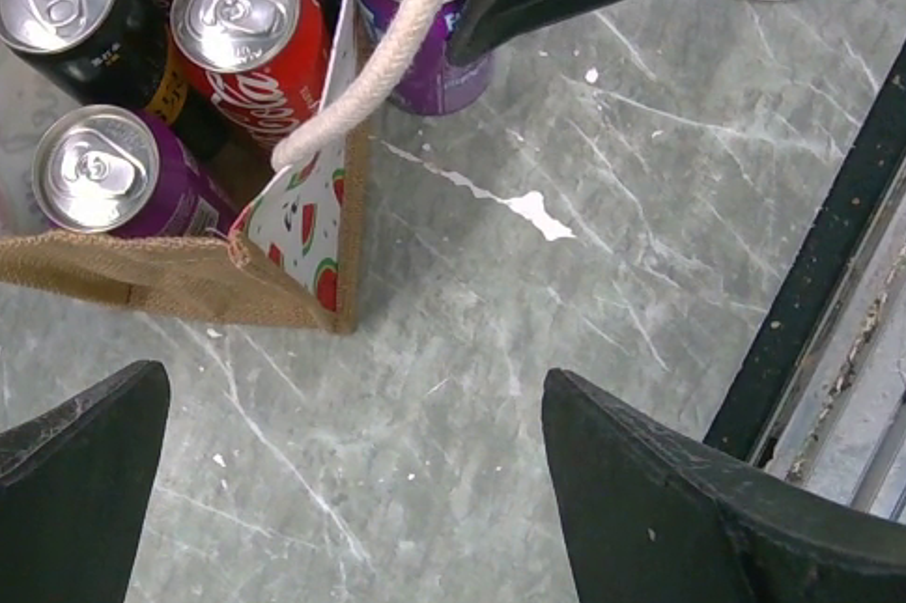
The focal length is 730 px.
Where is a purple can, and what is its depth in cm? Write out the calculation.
Pixel: (114, 174)
Opposite edges: (34, 161), (213, 184)
Apparent size = sqrt((213 - 34)^2 + (184 - 161)^2) = 180 px
True size: about 7.6 cm
Distance = focal length * true size / apparent size = 730 * 7.6 / 180 = 30.8 cm
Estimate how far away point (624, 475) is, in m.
0.108
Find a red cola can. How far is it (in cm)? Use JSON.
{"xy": [247, 25], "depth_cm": 29.4}
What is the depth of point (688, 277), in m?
0.372
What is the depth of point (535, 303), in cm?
37.9
